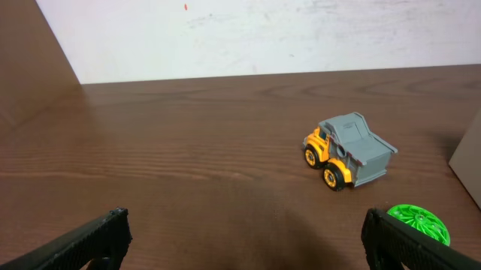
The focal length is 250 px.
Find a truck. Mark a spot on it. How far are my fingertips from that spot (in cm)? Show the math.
Where the fingertips would meet: pixel (239, 221), depth ≈ 9.5 cm
Truck: pixel (346, 151), depth ≈ 26.6 cm
Ahead = object depth - fingertip depth = 26.6 - 9.5 = 17.1 cm
Right of the fingertips ≈ 11.5 cm
Down from the fingertips ≈ -1.7 cm
Total distance = sqrt(ahead^2 + right^2 + down^2) = sqrt(17.1^2 + 11.5^2 + (-1.7)^2) = 20.7 cm
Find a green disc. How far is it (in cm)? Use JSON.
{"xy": [415, 216], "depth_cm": 23.3}
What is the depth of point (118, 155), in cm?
39.9
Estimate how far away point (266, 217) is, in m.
0.28
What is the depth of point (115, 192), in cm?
33.4
